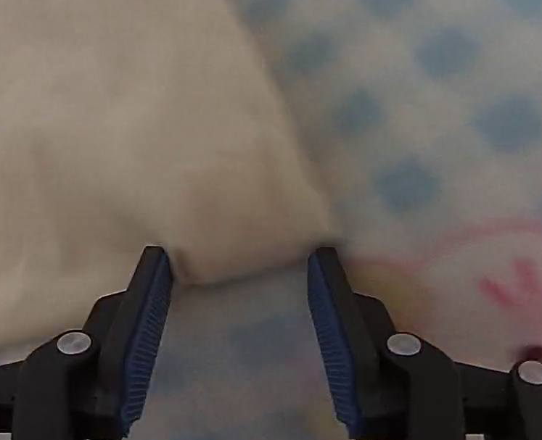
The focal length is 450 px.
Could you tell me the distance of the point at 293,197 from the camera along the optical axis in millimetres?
127

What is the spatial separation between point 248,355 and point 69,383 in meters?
0.068

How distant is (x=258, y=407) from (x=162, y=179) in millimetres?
74

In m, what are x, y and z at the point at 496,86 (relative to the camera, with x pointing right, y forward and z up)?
(0.066, 0.112, 0.036)

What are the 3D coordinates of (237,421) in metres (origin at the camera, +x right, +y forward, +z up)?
(-0.009, 0.126, -0.062)

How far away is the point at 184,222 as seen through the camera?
12.5 cm

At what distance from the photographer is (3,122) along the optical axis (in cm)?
13.6

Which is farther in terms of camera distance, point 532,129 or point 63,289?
point 63,289

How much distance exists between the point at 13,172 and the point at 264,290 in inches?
3.64

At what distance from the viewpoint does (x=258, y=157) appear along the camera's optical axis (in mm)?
129

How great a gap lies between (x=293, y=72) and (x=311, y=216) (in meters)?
0.054

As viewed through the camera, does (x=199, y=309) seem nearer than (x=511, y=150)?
No

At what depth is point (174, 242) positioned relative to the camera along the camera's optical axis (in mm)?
125

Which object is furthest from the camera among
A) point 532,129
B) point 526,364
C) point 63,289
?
point 63,289

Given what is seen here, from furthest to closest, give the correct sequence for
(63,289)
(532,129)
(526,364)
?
(63,289), (532,129), (526,364)

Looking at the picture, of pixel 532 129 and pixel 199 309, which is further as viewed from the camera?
pixel 199 309

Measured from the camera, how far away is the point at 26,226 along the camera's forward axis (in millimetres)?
132

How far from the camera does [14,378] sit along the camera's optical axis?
7.3 cm

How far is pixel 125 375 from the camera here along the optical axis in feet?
0.249

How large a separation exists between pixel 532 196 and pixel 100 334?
4.30 inches

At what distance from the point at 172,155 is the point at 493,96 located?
0.096 metres

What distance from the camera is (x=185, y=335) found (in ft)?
0.438

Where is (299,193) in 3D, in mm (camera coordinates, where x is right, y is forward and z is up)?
(8, 128, 8)
